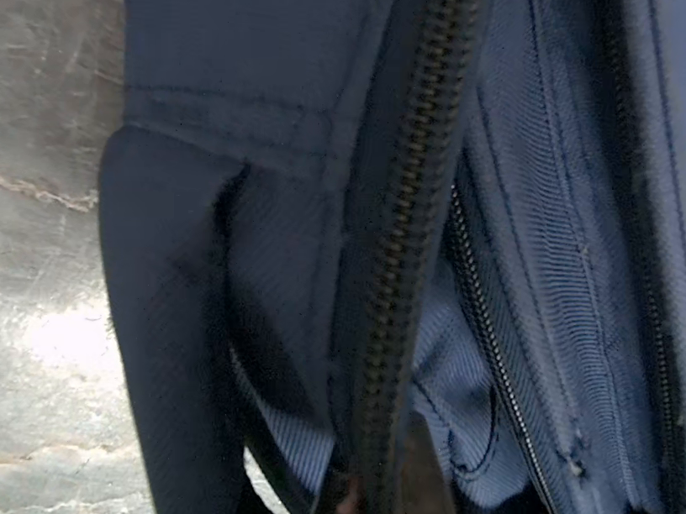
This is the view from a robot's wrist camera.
> I'd like to know the distance between the surface at (x=662, y=170) and the surface at (x=92, y=261). Use meters.
around 0.121 meters
> I'd like to know the distance between the surface at (x=580, y=403) and the surface at (x=6, y=320). Use meters.
around 0.124 meters
> I'd like to know the distance between the surface at (x=611, y=263) and the surface at (x=577, y=504). Use meters.
around 0.052 meters
> What's the range from the camera to the surface at (x=577, y=504)? Use meters.
around 0.127 meters
> From this vantage point, how far off is the surface at (x=567, y=239)? Use meters.
around 0.102 meters
> Quick one: depth of the surface at (x=6, y=320)? Use meters.
around 0.135 meters
> how far past the surface at (x=662, y=170) is the surface at (x=580, y=403), depth-wise
Use meters.
around 0.026 meters
